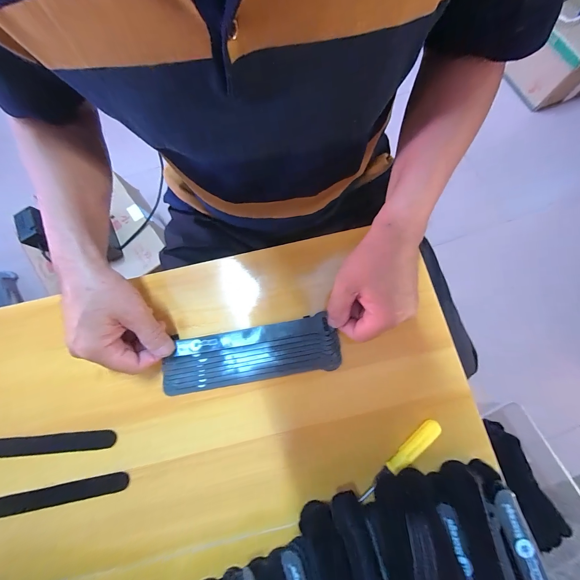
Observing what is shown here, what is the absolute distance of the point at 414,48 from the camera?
22.1 cm

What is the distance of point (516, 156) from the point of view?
1.25 metres

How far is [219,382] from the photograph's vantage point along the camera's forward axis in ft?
1.00

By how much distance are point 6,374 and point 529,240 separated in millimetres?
1744

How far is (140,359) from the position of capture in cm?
28.4

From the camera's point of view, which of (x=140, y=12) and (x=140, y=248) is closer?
(x=140, y=12)

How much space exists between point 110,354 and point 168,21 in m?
0.26

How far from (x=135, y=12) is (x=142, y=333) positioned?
24.6cm

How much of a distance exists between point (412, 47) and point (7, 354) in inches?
25.22

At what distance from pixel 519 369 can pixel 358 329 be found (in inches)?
46.63

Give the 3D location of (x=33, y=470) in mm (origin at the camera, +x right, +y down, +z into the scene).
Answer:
(-310, 218, 326)

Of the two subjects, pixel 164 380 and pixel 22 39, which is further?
pixel 164 380

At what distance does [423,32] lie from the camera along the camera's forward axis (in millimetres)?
212

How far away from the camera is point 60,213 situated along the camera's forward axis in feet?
0.87

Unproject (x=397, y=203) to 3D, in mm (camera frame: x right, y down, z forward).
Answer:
(103, -83, 260)

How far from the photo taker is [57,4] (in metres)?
0.16

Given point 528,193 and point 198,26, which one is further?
point 528,193

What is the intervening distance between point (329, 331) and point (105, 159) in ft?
1.17

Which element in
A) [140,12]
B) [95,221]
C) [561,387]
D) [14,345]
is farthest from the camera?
[561,387]

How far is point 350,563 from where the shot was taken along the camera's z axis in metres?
0.21

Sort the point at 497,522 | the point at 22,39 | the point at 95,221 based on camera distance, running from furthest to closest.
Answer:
the point at 95,221
the point at 497,522
the point at 22,39

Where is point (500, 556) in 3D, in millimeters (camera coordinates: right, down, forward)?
(171, 217, 219)

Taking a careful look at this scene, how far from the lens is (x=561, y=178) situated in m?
1.18
